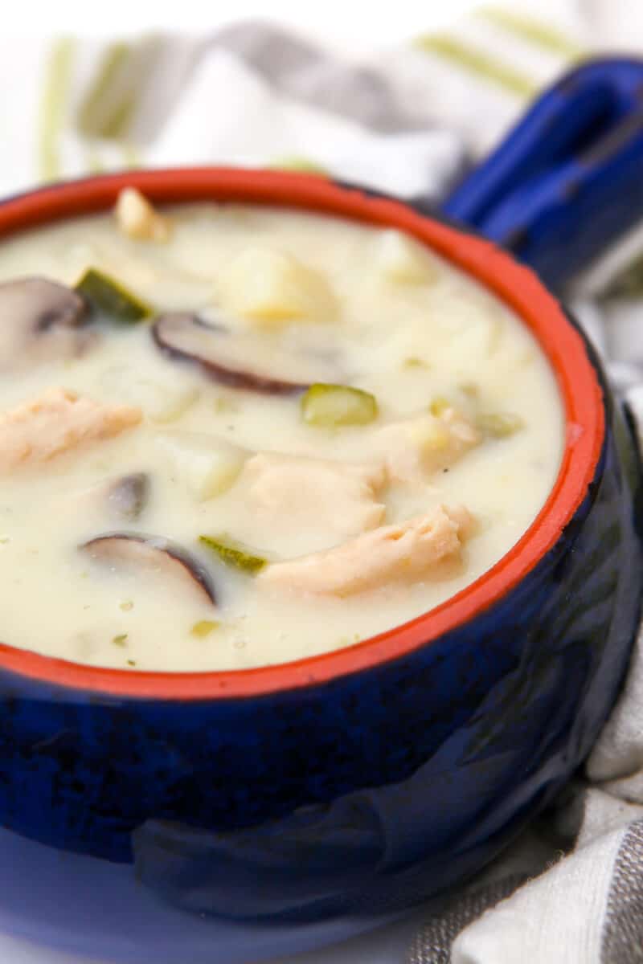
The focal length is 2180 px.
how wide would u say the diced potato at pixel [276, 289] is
1.4 centimeters
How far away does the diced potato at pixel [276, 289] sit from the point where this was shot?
40.7 centimeters
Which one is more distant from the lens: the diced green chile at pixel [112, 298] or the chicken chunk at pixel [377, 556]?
The diced green chile
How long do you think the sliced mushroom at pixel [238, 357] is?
3.4 centimeters
